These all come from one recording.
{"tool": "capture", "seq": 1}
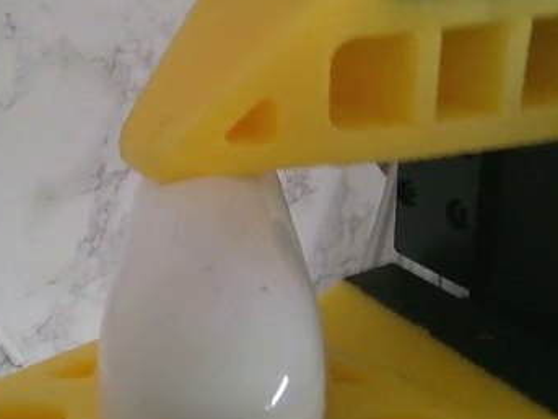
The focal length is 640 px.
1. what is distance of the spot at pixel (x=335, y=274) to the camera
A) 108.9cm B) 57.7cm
B) 57.7cm
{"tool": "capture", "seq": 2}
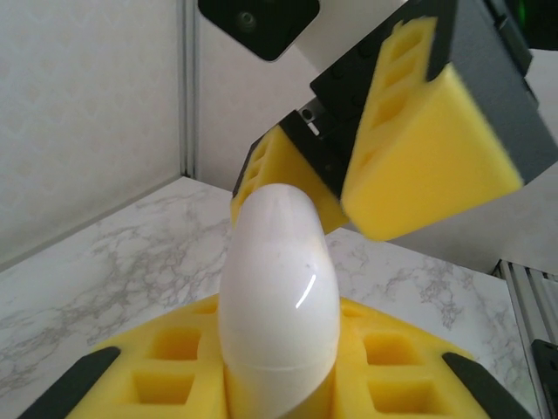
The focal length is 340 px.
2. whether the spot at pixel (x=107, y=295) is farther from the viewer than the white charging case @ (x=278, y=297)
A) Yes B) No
A) Yes
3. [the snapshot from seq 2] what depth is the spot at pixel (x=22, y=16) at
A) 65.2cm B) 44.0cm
B) 44.0cm
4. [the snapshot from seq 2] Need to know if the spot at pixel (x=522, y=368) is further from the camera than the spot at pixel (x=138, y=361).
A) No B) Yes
B) Yes
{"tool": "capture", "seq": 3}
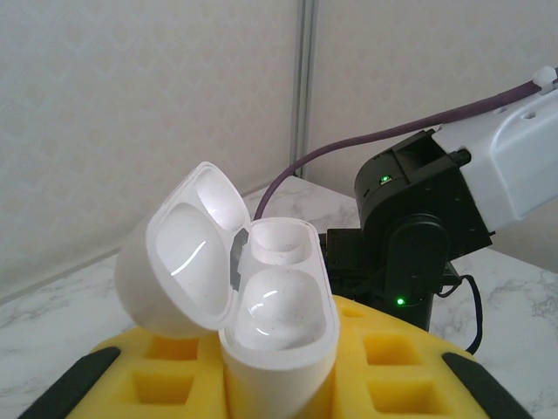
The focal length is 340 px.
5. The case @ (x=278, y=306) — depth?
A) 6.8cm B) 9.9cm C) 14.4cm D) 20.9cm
A) 6.8cm
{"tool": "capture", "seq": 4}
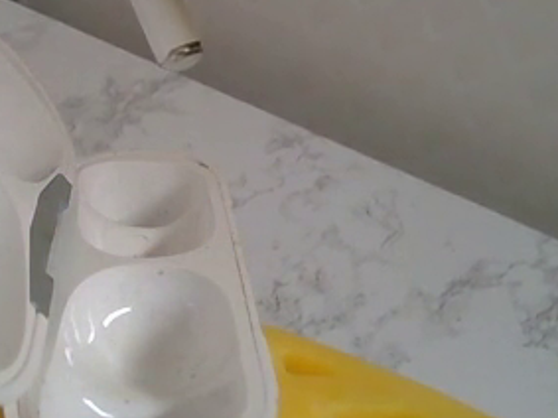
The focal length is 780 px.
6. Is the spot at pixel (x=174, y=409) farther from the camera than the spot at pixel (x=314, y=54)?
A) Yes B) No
B) No
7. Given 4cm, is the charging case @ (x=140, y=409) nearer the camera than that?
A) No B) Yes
A) No
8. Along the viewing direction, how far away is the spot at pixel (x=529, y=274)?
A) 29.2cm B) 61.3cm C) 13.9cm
B) 61.3cm
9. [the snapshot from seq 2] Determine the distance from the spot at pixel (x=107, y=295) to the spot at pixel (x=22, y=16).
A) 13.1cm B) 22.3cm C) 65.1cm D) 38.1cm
D) 38.1cm
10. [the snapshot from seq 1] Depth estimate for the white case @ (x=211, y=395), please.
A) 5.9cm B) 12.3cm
A) 5.9cm
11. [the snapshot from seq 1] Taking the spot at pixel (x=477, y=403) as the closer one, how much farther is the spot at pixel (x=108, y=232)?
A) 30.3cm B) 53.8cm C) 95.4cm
A) 30.3cm
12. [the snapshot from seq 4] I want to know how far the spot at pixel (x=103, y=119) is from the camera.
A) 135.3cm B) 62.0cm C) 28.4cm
B) 62.0cm
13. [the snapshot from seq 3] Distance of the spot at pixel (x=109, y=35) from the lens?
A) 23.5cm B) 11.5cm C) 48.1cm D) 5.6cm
C) 48.1cm
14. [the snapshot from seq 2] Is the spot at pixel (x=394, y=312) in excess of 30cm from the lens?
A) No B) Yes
B) Yes
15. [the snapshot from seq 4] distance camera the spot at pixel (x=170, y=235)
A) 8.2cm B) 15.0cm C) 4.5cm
A) 8.2cm
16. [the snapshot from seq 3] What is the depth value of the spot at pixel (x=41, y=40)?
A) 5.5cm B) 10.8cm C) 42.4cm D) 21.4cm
C) 42.4cm
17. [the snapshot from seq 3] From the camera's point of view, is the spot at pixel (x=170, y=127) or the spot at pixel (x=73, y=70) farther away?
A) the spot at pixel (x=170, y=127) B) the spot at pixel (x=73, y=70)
A) the spot at pixel (x=170, y=127)
